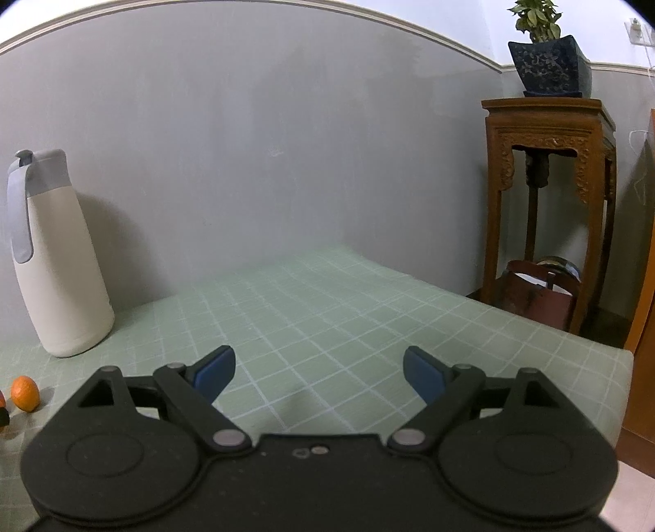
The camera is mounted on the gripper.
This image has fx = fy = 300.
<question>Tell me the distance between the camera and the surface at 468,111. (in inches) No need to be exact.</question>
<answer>28</answer>
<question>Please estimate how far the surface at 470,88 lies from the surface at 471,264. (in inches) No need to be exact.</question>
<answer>22</answer>
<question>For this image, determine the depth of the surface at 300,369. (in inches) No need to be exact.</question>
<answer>10</answer>
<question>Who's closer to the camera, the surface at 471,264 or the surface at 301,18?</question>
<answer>surface at 301,18</answer>
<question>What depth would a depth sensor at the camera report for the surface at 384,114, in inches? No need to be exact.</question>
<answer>23</answer>
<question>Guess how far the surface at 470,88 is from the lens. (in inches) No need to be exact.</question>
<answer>28</answer>
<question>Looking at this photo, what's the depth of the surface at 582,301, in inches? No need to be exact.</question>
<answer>19</answer>
